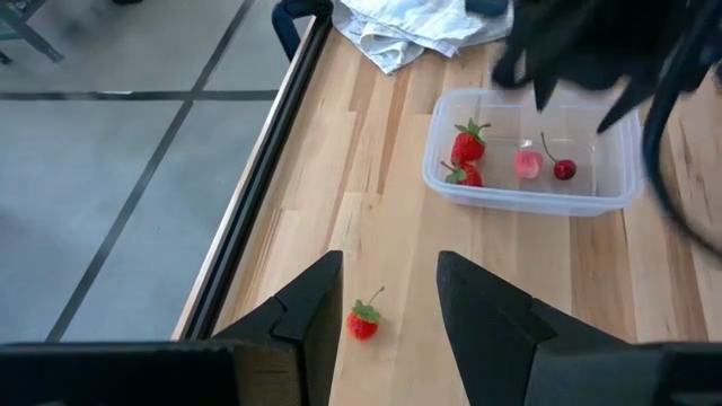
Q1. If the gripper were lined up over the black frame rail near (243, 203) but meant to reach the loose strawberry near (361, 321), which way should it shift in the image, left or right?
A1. right

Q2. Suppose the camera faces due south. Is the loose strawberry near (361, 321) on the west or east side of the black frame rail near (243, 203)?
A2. west

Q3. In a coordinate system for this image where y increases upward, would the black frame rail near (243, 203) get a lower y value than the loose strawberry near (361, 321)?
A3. no

